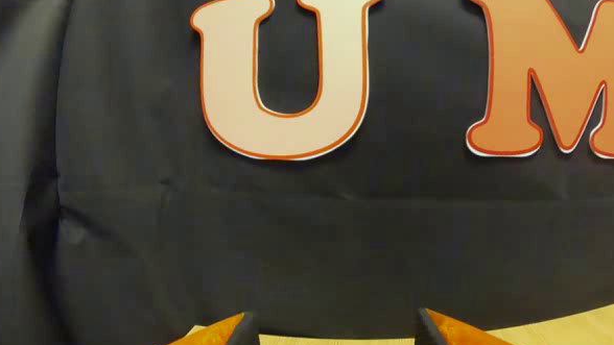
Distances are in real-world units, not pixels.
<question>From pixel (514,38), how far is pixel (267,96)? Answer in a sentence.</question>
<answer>Going straight from pixel (514,38) to pixel (267,96) covers 0.409m.</answer>
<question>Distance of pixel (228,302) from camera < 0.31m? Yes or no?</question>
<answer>no</answer>
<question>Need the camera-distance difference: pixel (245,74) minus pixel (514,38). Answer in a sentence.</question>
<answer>The front-to-back separation from pixel (514,38) back to pixel (245,74) is 0.171m.</answer>
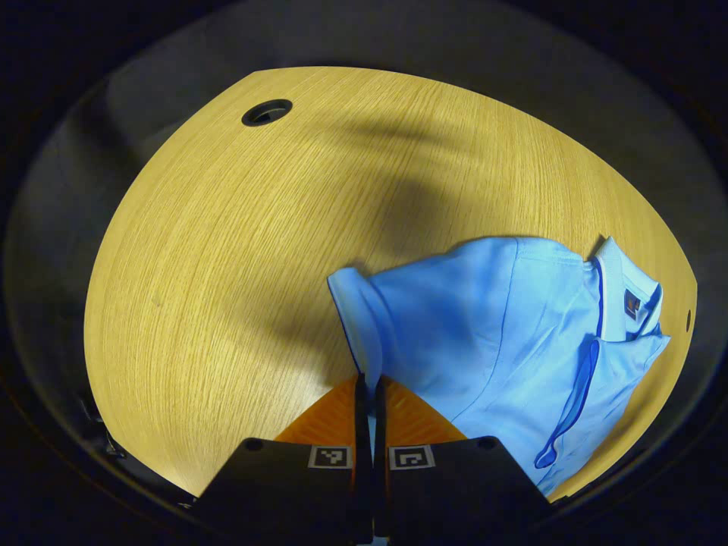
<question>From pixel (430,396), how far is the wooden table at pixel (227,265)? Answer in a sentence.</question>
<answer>Going straight from pixel (430,396) to the wooden table at pixel (227,265) covers 0.172m.</answer>
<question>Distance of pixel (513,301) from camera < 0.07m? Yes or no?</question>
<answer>no</answer>
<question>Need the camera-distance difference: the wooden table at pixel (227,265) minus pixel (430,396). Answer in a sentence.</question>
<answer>The front-to-back separation from pixel (430,396) back to the wooden table at pixel (227,265) is 0.024m.</answer>
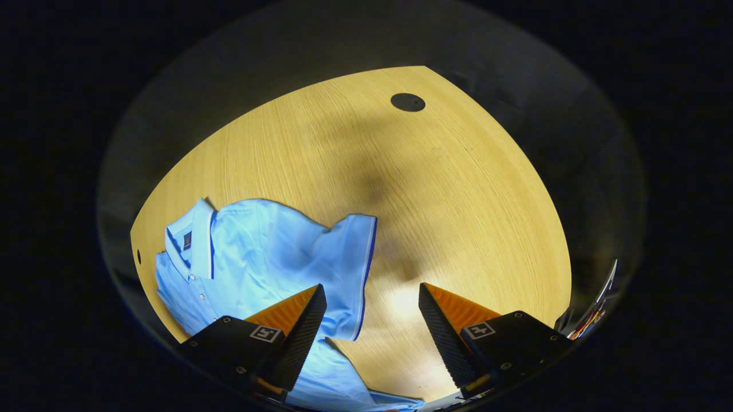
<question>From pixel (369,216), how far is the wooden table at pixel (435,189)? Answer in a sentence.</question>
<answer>Going straight from pixel (369,216) to the wooden table at pixel (435,189) covers 0.076m.</answer>
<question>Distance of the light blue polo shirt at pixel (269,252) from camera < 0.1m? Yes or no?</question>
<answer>no</answer>
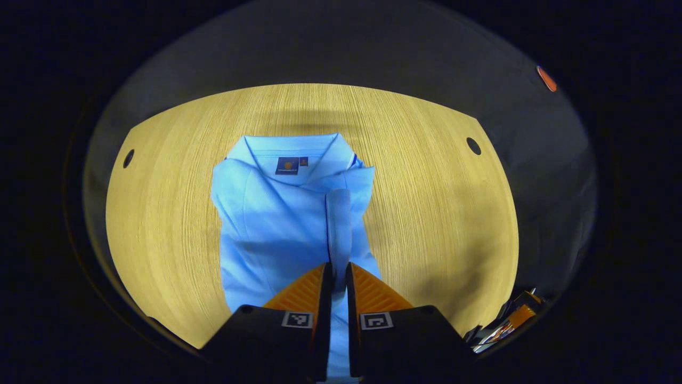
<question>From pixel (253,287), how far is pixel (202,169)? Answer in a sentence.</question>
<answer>Going straight from pixel (253,287) to pixel (202,169) covers 0.202m.</answer>
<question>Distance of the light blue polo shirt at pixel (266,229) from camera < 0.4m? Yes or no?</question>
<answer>yes</answer>
